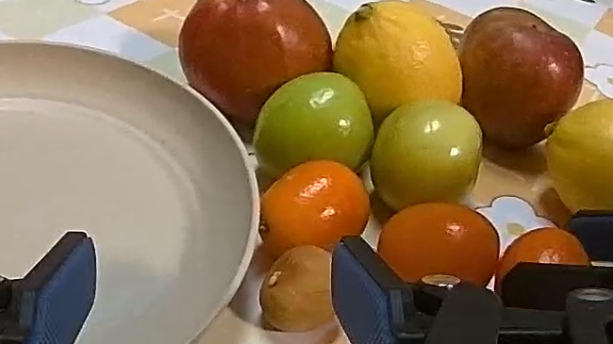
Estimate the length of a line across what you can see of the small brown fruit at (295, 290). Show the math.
Physical size ≈ 2.8 cm
Edges: (293, 247), (298, 332)
Apparent size = √((298 - 293)² + (332 - 247)²) = 85 px
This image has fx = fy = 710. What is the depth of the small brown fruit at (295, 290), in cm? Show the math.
Distance = focal length · physical size / apparent size = 710 · 2.8 / 85 = 23.4 cm
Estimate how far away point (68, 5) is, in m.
0.411
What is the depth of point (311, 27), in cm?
30.5
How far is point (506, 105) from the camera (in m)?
0.295
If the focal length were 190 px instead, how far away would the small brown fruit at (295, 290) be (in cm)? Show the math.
Distance = focal length · physical size / apparent size = 190 · 2.8 / 85 = 6.3 cm
